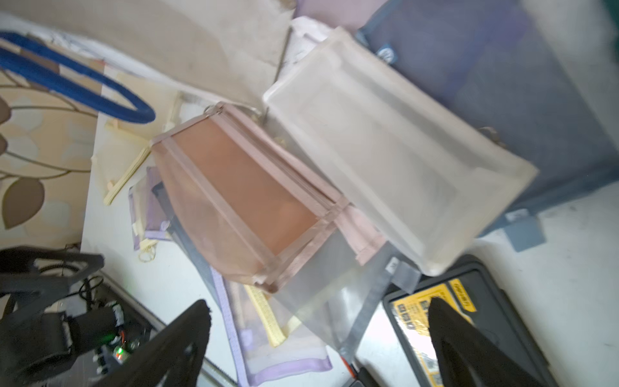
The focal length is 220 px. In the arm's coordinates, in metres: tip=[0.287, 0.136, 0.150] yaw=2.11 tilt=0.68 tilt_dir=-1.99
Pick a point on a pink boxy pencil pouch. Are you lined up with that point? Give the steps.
Pink boxy pencil pouch: pixel (241, 198)
Where the gripper would land if lowered straight down: (374, 253)
Error right in the image ≈ -0.121 m
Error up in the image ≈ 0.053 m
Image right, in the arm's axes = (cos(yaw), sin(yaw)) = (cos(2.11), sin(2.11)) = (-0.513, 0.858)
Image up, in the arm's axes = (-sin(yaw), cos(yaw)) = (-0.858, -0.513)
Move = error right × image right + error up × image up = -0.121 × (-0.513, 0.858) + 0.053 × (-0.858, -0.513) = (0.017, -0.131) m
Goal = tip + move = (0.287, 0.136) + (0.017, -0.131) = (0.304, 0.005) m
Distance to move = √(0.017² + (-0.131)²) = 0.132 m
Lined up (within 0.02 m)? 0.132 ≥ 0.02, so no
